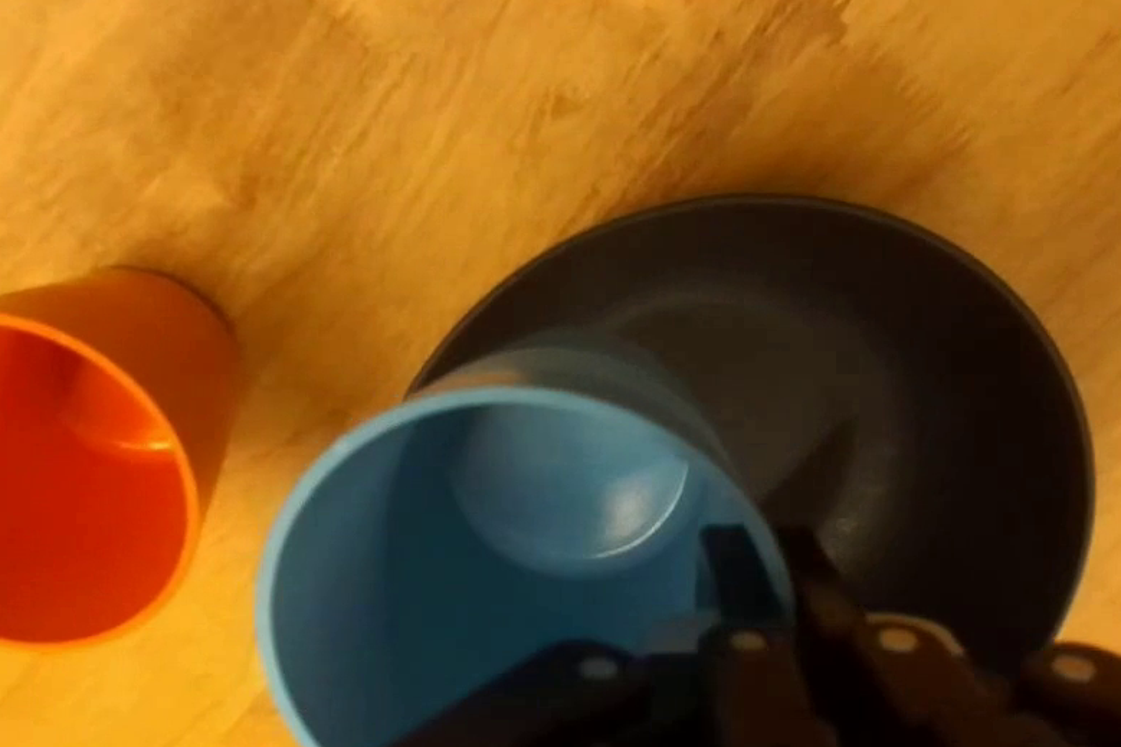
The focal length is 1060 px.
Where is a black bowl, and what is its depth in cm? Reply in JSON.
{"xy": [864, 357], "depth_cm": 28.7}
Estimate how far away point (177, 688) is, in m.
0.34
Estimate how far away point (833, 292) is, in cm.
27.0
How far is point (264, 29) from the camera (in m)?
0.26
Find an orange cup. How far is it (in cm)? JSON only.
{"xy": [32, 408], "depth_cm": 28.8}
